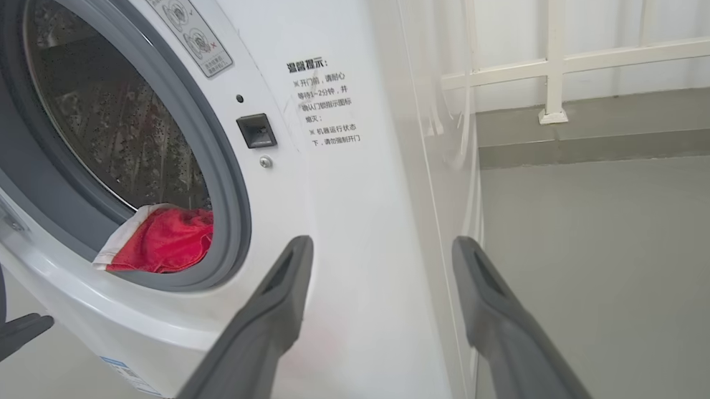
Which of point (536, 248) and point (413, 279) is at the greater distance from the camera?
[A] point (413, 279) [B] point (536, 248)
B

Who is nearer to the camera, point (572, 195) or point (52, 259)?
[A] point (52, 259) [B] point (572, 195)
A

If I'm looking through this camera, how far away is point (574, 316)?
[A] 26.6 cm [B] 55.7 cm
B

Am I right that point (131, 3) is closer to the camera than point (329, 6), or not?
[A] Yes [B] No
B

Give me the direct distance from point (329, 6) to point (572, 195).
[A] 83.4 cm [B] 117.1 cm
A

